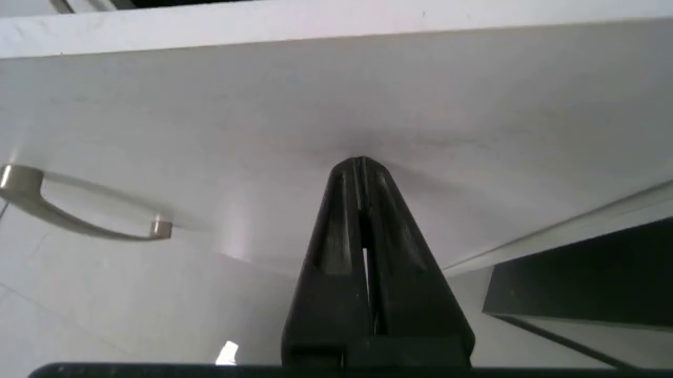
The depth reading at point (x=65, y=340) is 38.2 inches.
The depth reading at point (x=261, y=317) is 36.4 inches.
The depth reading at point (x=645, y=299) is 14.1 inches.
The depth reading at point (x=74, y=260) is 40.4 inches.
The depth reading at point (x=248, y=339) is 36.0 inches.
